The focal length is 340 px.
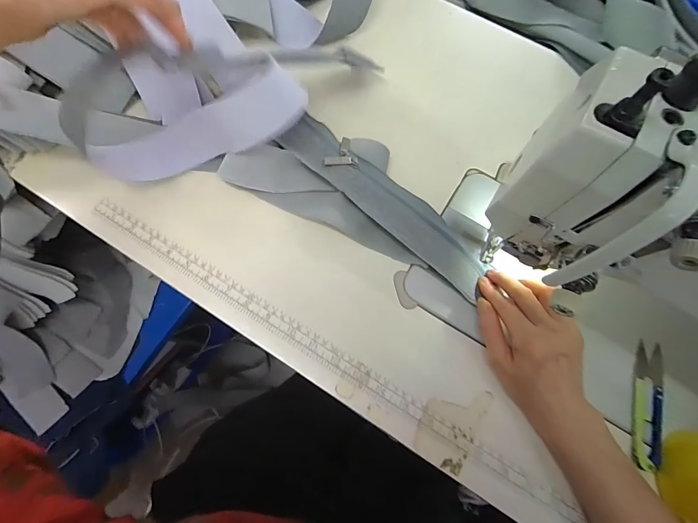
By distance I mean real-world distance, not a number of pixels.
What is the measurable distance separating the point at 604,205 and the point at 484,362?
0.195m

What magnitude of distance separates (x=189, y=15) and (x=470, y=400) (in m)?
0.494

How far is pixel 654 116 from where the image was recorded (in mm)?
164

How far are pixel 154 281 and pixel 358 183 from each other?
0.426 meters

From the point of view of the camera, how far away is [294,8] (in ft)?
1.442

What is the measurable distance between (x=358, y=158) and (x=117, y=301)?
1.557 ft

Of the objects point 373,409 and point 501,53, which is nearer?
point 373,409

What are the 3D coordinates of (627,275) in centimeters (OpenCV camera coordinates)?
(18.1, 0.9, 22.3)

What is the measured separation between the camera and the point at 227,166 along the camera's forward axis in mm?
372

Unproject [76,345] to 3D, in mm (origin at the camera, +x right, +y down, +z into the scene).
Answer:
(-427, 131, 540)

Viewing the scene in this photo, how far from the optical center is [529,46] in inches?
17.65

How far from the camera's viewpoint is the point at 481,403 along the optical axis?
32.6cm

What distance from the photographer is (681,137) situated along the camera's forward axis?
0.157 metres

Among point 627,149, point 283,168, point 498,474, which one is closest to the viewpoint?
point 627,149

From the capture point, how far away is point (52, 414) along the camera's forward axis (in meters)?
0.505

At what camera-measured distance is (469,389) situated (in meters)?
0.329

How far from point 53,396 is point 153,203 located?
0.367 m

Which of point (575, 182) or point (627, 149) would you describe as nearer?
point (627, 149)

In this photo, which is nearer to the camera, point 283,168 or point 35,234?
point 283,168

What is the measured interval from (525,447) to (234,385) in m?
0.880

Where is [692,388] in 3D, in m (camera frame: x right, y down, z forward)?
(0.329, 0.122, 0.330)

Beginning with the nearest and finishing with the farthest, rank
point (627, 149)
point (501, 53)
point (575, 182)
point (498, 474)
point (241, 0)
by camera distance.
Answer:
point (627, 149) → point (575, 182) → point (498, 474) → point (241, 0) → point (501, 53)

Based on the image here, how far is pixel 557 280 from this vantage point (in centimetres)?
20.5
